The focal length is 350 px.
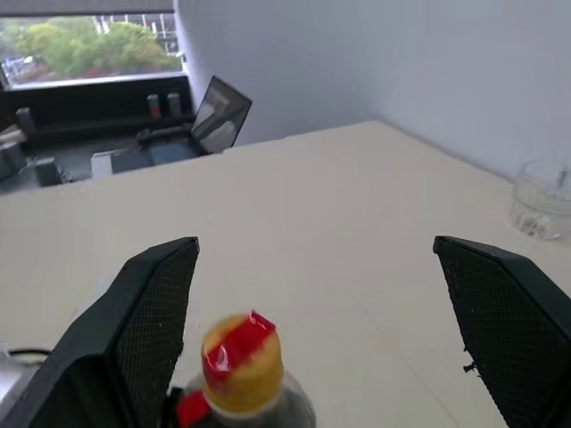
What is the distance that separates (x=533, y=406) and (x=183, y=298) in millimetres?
78

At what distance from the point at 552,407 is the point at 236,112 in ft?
2.86

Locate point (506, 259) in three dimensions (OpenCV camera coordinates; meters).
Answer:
(0.050, 0.010, 0.076)

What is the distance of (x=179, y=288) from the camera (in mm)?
86

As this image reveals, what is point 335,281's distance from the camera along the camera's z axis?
394 mm

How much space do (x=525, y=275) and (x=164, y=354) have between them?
0.256 ft

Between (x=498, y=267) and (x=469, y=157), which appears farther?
(x=469, y=157)

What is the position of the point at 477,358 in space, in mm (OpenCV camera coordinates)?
(46, 34, 82)

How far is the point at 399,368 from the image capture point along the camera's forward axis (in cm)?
30.2

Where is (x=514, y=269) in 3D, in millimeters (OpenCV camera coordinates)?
(49, 12, 73)

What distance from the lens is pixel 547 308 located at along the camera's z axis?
63 mm

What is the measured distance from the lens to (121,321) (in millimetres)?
61

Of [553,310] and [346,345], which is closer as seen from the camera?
[553,310]

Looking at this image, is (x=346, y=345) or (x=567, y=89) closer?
(x=346, y=345)

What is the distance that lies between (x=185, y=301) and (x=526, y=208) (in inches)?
19.18

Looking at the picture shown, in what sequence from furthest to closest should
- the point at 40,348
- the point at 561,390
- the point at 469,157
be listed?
1. the point at 469,157
2. the point at 40,348
3. the point at 561,390

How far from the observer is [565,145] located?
49.3cm

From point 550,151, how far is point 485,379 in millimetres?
572

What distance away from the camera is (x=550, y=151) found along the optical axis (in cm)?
51.2

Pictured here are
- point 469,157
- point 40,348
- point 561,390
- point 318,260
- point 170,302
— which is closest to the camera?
point 561,390

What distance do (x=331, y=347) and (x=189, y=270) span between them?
26.1 cm

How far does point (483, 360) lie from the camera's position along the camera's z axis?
80 mm

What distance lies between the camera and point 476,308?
0.08 meters
